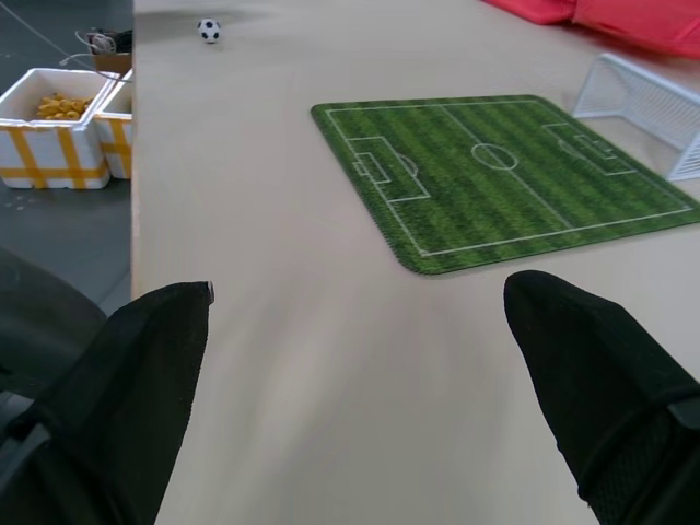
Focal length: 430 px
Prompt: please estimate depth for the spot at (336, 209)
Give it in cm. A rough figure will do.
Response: About 26 cm.

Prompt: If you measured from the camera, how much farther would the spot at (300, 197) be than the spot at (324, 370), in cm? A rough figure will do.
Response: by 8 cm

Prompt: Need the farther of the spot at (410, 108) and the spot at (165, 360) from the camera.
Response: That's the spot at (410, 108).

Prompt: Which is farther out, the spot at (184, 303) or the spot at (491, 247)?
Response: The spot at (491, 247) is further away.

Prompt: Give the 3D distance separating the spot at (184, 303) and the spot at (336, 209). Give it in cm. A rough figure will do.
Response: Estimated: 18 cm.

